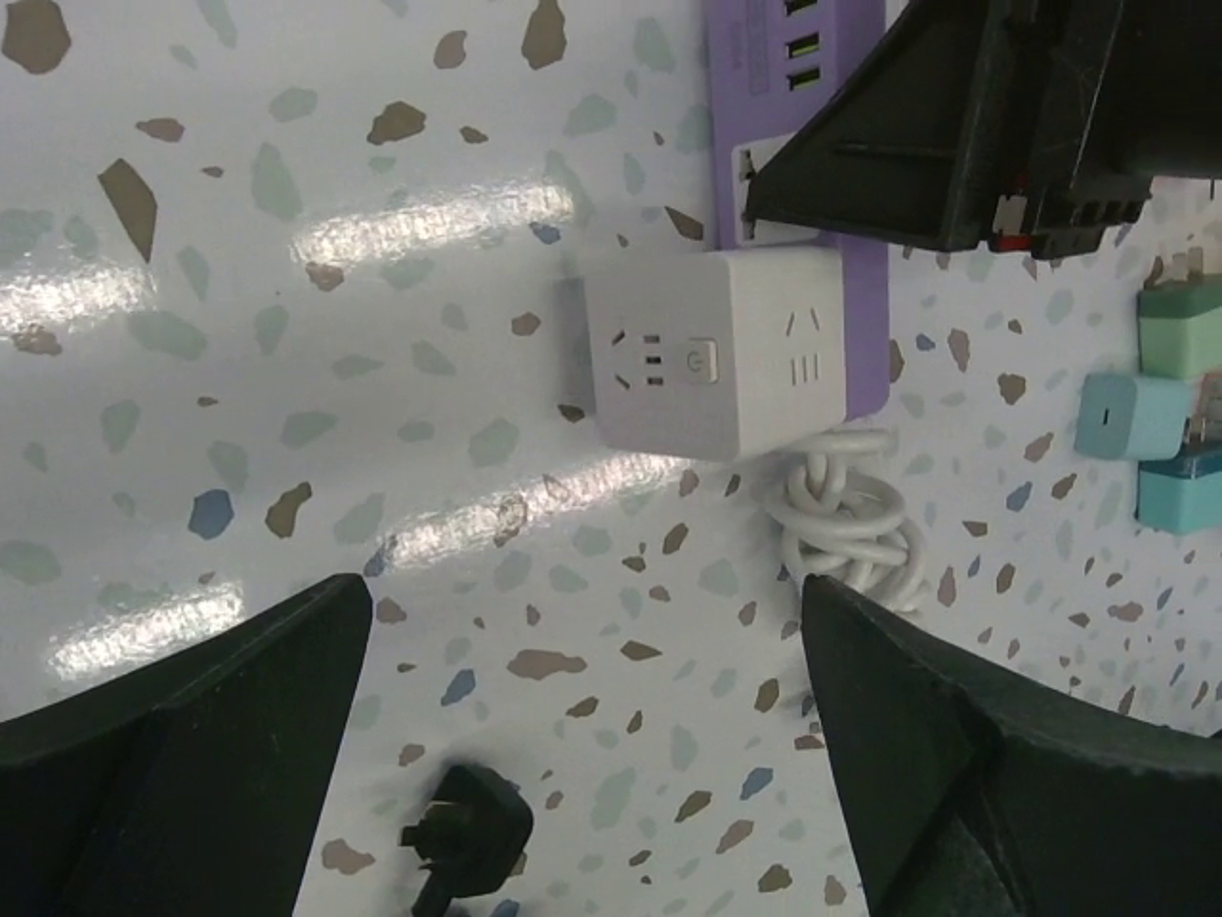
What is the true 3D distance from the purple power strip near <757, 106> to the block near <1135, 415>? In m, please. They're about 0.247 meters apart.
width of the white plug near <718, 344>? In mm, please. Somewhere near 79 millimeters.
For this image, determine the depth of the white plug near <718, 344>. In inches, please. Maybe 8.0 inches.
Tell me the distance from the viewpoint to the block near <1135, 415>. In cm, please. Looks like 35.2 centimeters.
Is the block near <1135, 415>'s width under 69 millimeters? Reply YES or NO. YES
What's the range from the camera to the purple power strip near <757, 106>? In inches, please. It's about 9.5 inches away.
